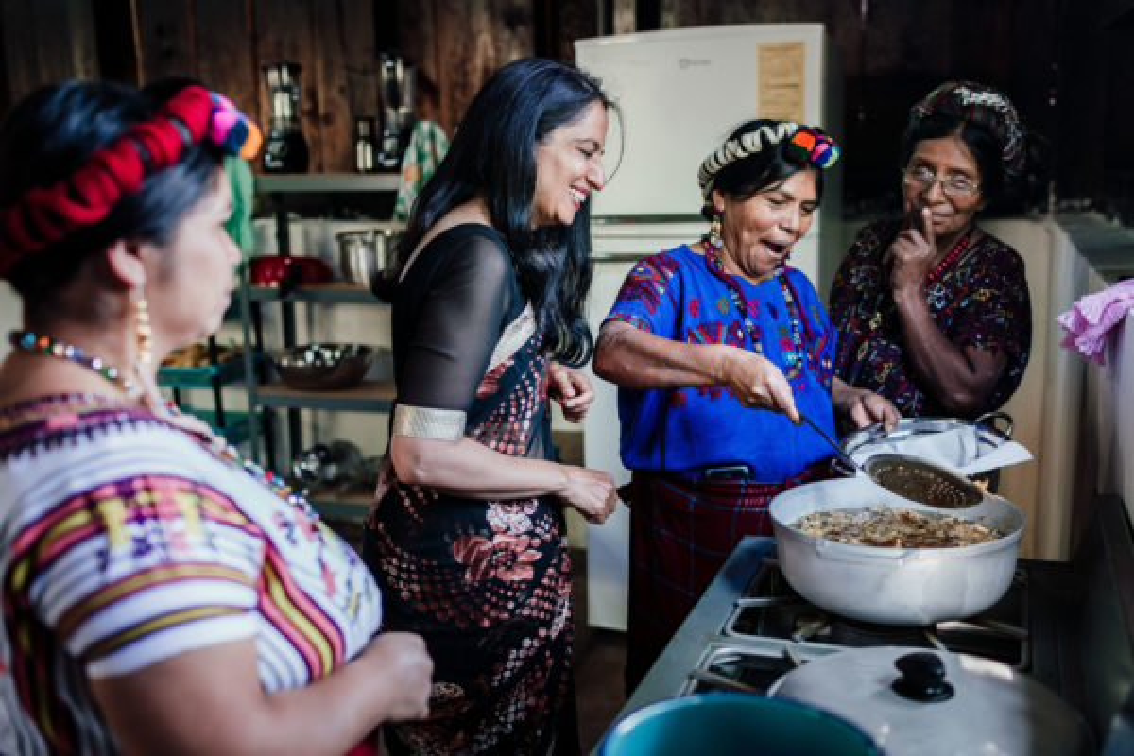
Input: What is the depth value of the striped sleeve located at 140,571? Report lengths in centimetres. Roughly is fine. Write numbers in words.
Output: one hundred thirty-seven centimetres
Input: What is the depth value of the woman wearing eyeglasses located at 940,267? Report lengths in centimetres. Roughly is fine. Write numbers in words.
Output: two hundred eighty-nine centimetres
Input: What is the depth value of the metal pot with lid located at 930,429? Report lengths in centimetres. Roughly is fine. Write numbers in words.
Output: two hundred forty-two centimetres
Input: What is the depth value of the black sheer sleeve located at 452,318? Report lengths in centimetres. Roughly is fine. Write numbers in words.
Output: two hundred ten centimetres
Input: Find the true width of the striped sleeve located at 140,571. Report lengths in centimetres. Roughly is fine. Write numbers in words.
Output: twenty-five centimetres
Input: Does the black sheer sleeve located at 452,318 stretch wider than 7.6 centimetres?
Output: yes
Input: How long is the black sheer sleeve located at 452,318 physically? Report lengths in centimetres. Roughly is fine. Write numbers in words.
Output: twenty-nine centimetres
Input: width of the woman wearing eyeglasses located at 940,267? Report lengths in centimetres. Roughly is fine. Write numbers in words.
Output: thirty-seven centimetres
